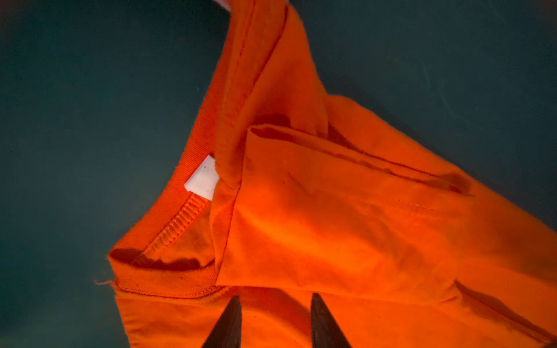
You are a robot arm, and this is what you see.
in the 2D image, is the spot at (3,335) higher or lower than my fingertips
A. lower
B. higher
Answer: A
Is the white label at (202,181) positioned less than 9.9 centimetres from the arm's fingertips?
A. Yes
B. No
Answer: A
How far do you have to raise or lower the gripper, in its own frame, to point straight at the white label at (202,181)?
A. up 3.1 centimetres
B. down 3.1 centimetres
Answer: A
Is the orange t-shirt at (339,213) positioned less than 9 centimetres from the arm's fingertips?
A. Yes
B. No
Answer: A
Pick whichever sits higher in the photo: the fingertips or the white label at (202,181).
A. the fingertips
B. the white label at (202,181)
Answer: B
